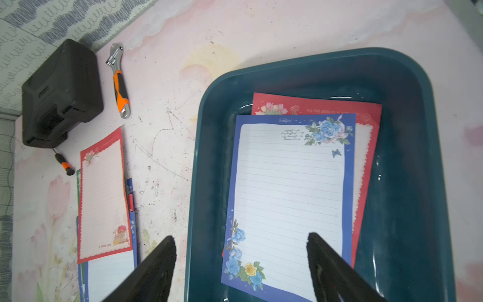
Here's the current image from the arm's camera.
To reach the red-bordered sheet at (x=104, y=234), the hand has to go left.
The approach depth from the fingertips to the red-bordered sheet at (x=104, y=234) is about 18.7 cm.
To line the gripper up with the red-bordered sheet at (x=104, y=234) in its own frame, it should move 29.7 cm left and 23.6 cm down.
